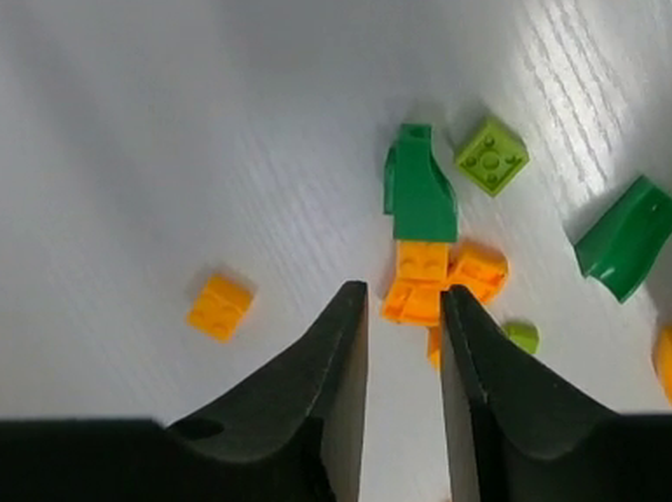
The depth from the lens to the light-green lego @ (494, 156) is 0.199 metres.
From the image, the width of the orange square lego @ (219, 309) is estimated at 0.015 metres.
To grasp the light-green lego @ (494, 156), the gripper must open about 0.016 metres.
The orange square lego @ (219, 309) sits 0.227 metres from the camera.
